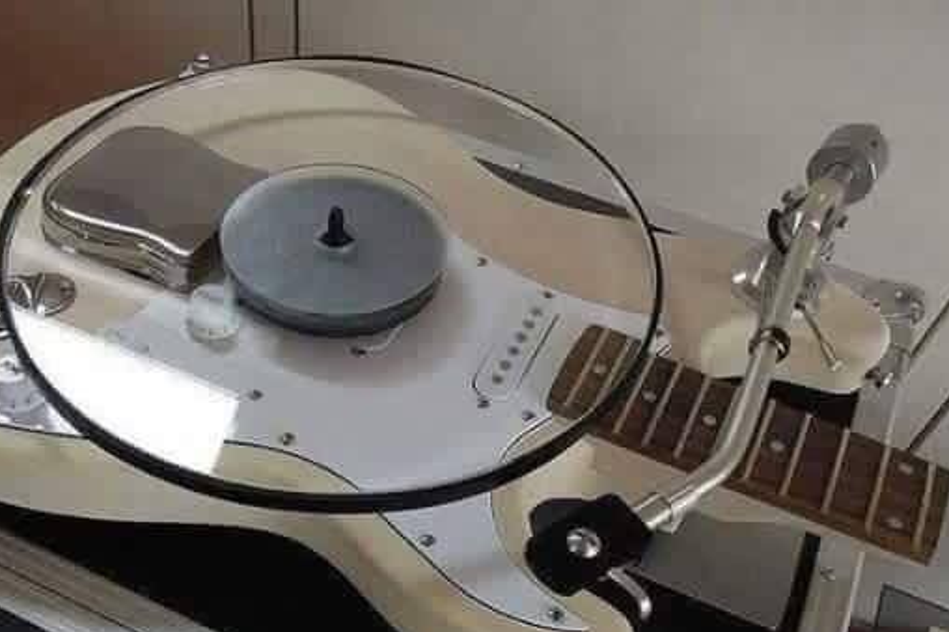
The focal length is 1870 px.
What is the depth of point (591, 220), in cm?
89.1
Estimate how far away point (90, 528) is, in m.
0.844
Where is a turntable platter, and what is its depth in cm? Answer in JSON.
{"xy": [334, 248], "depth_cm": 81.9}
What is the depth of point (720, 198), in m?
1.032
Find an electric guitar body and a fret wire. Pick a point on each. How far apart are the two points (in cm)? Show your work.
Electric guitar body: pixel (558, 384), depth ~ 81.2 cm
Fret wire: pixel (877, 487), depth ~ 80.1 cm
Gap across the image ~ 14.2 cm
Depth gap = 81.2 - 80.1 = 1.1 cm
Total distance = sqrt(gap across the image**2 + depth gap**2) = sqrt(14.2**2 + 1.1**2) = 14.2 cm
